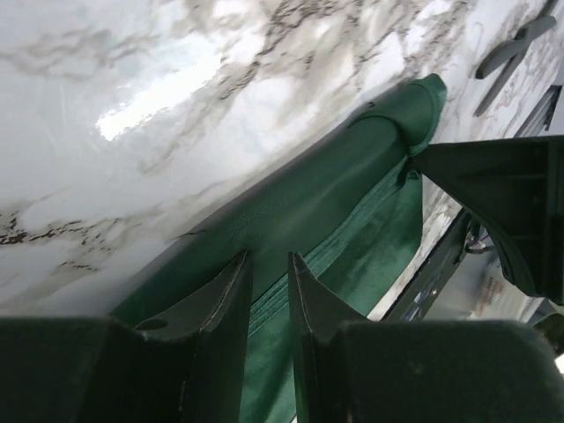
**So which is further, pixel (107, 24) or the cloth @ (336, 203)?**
the cloth @ (336, 203)

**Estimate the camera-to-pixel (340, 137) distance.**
around 18.0 centimeters

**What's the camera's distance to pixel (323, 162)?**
around 17.2 centimeters

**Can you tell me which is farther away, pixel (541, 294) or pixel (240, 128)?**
pixel (541, 294)

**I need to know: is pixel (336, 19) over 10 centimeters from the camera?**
yes

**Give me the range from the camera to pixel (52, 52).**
around 8.1 centimeters

